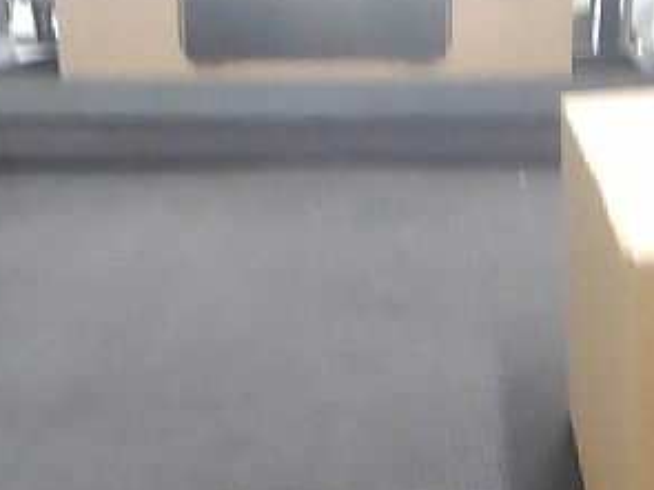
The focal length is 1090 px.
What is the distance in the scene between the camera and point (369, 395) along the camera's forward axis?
54.5 centimetres

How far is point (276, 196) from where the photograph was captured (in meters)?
0.92

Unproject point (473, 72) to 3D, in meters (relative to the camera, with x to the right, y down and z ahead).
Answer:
(0.133, -0.157, 0.997)

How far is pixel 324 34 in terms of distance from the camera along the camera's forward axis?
99.6 cm

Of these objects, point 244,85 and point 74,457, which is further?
point 244,85

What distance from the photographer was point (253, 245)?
31.02 inches

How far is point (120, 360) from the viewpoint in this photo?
59.8 centimetres

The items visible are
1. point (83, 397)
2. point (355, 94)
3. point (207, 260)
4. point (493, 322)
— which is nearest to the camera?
point (83, 397)

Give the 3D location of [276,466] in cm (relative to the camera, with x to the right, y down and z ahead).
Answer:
(-2.2, 9.7, 47.9)

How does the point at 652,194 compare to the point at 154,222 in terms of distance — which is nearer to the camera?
the point at 652,194

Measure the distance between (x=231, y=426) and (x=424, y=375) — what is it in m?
0.11

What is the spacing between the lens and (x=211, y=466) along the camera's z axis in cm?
48.1

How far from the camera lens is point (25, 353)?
24.15 inches

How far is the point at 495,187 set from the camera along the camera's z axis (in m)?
0.92

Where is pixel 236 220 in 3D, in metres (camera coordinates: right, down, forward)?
(-0.070, -0.019, 0.847)

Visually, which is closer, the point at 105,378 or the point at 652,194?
the point at 652,194

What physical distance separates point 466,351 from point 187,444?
6.74 inches

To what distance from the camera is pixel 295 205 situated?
883 millimetres

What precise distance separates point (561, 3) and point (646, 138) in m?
0.61

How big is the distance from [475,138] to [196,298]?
39.3cm

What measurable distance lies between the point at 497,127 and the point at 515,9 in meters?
0.10

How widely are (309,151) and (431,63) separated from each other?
137mm

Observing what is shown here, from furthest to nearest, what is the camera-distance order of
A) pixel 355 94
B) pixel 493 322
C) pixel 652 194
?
pixel 355 94 → pixel 493 322 → pixel 652 194
